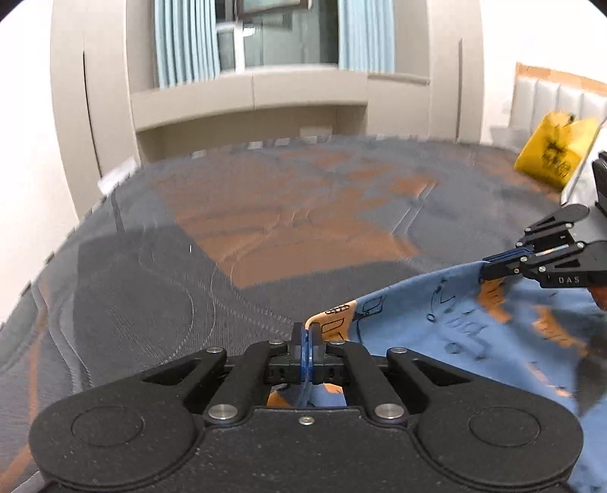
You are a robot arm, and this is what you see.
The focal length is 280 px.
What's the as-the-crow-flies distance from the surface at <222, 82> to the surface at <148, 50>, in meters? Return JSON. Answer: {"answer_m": 0.82}
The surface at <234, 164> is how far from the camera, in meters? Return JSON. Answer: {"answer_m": 0.82}
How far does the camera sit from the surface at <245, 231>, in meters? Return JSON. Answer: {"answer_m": 0.44}
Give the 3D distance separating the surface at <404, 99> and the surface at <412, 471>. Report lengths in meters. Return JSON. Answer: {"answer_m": 1.96}
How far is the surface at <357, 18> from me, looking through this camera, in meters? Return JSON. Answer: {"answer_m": 1.53}
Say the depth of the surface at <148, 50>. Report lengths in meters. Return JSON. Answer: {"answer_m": 1.33}
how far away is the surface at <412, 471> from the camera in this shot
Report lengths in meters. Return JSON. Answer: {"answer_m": 0.04}
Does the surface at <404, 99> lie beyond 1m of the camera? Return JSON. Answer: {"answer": true}
